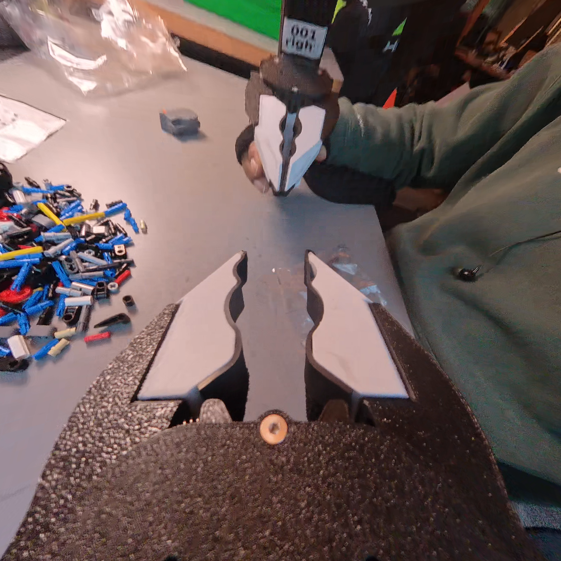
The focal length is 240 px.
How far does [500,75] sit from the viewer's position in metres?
2.281

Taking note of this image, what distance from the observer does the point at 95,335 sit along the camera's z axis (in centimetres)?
17.8

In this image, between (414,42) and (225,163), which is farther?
(414,42)

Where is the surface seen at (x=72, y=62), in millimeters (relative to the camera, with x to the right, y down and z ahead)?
(-295, -308, 333)

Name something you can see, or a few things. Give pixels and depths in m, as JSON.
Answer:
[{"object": "bag", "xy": [346, 268], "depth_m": 0.302}, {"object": "grey block", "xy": [179, 121], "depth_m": 0.345}]

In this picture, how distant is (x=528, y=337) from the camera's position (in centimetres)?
20.5

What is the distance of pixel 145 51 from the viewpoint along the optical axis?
40.7 cm

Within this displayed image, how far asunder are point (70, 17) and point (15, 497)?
0.642 meters

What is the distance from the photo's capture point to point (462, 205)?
0.952 ft

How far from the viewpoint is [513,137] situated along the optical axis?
28.7 centimetres

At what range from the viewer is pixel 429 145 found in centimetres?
36.6

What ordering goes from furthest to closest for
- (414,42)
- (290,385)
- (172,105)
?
(414,42), (172,105), (290,385)

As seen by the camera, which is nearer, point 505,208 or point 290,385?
point 290,385

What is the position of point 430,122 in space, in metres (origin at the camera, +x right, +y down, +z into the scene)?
(0.230, -0.242, 0.360)

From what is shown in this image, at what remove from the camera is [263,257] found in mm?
273

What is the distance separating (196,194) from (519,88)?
1.376ft

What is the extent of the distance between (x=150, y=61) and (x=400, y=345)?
1.907 feet

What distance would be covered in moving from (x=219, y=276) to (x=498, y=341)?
270mm
